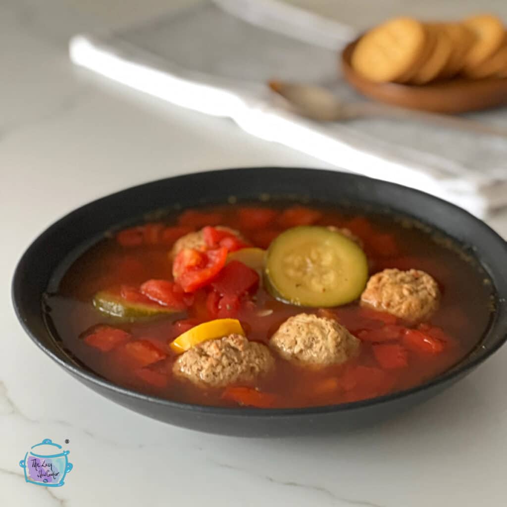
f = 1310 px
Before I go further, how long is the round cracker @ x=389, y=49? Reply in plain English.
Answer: Estimated 4.6 cm.
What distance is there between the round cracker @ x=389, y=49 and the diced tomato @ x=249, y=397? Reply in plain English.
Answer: About 34.1 cm.
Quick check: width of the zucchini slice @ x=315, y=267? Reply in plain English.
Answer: I'd put it at 4.2 cm.
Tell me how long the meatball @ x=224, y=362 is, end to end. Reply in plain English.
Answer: Somewhere around 3.7 cm.
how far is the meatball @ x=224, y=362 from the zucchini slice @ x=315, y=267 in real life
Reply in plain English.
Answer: Close to 7.9 cm.
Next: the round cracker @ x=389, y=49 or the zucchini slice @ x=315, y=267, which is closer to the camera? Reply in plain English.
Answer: Going with the zucchini slice.
